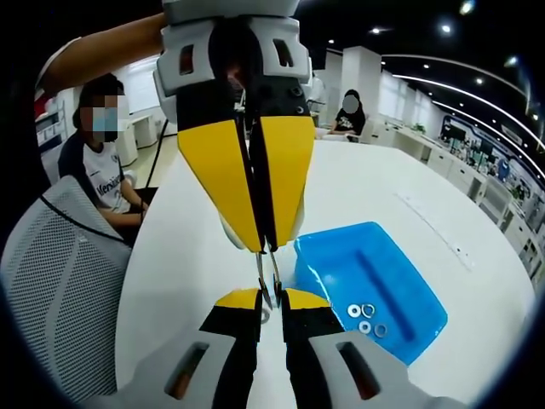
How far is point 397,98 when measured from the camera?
3.410m

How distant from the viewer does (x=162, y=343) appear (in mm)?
115

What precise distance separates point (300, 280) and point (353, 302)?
6.9cm

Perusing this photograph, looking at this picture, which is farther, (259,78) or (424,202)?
(424,202)

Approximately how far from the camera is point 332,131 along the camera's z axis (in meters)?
2.067

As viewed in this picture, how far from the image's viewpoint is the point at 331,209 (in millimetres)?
321

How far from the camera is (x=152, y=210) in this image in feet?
0.935

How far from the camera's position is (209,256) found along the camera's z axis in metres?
0.218

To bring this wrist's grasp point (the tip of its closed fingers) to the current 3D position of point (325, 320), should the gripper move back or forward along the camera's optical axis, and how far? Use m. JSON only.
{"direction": "back", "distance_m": 0.058}

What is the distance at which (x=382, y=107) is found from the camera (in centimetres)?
350.7

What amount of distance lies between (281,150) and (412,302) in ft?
0.699

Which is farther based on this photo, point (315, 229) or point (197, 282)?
point (315, 229)

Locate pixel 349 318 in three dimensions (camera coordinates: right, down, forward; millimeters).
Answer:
(80, 117, 154)

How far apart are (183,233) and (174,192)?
0.132m

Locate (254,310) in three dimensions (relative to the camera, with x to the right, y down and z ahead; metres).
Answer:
(-0.010, 0.049, 0.076)

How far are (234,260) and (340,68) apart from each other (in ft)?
15.951

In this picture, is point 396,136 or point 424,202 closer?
point 424,202

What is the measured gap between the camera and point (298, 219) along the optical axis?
63mm

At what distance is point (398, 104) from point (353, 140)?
3.581 m

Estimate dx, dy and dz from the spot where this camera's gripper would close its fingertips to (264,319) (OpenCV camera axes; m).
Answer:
(-0.014, 0.050, 0.032)

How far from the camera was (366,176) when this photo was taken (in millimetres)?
460

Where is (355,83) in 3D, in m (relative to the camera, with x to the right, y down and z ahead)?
(1.774, -2.726, 2.953)

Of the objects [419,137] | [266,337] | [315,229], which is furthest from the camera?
[419,137]

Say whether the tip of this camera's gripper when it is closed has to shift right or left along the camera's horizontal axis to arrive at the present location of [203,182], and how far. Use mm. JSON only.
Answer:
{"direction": "left", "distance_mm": 26}

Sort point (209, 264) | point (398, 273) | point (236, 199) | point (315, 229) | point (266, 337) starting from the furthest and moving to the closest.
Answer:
point (315, 229) > point (209, 264) > point (398, 273) > point (266, 337) > point (236, 199)

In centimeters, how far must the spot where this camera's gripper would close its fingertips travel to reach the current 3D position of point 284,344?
6.8

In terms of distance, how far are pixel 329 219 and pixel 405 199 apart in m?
0.259
